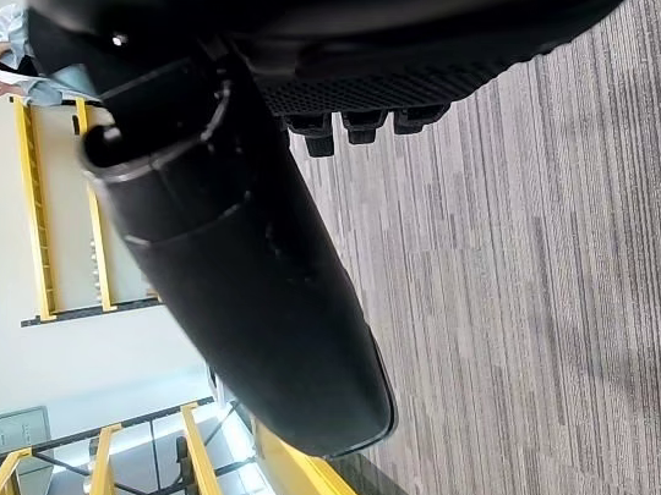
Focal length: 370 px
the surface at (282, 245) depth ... 7 centimeters
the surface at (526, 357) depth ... 79 centimeters
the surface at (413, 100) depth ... 9 centimeters
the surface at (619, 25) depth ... 58 centimeters
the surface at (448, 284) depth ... 96 centimeters
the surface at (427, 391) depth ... 106 centimeters
